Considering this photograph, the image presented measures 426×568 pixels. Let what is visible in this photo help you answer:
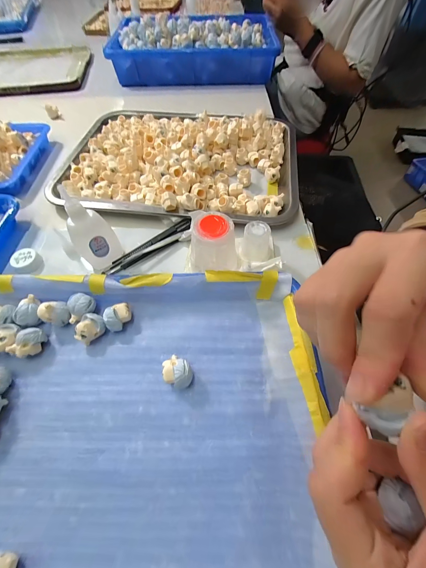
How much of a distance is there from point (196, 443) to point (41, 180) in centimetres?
45.1

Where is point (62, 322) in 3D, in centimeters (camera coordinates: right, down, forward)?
(-15.0, 3.8, 23.9)

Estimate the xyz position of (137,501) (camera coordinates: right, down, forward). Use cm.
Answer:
(-5.5, 15.9, 17.2)

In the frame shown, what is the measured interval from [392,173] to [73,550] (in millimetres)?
2133

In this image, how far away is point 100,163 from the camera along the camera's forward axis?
1.226 feet

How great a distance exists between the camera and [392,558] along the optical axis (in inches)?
3.54

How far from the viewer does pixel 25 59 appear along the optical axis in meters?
0.616

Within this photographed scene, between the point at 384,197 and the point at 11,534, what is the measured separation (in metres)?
2.153

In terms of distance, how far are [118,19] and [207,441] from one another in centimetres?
90.5

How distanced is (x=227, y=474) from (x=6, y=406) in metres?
0.197

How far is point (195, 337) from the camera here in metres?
0.234

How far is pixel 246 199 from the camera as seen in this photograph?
1.056ft

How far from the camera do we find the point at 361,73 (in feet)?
2.258

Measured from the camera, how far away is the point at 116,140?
1.269 feet

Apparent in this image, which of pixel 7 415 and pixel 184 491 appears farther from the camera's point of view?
pixel 7 415

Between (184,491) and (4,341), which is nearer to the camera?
(184,491)

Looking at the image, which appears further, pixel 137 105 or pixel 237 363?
pixel 137 105

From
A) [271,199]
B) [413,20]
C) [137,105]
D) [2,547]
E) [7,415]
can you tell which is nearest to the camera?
[2,547]

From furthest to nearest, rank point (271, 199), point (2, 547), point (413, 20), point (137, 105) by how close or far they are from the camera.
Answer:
point (413, 20) → point (137, 105) → point (271, 199) → point (2, 547)

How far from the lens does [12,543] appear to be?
163 millimetres

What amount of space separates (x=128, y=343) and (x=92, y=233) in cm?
12.2

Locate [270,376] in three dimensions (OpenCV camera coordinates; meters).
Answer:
(0.053, 0.085, 0.214)

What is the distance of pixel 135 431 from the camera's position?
0.194 m
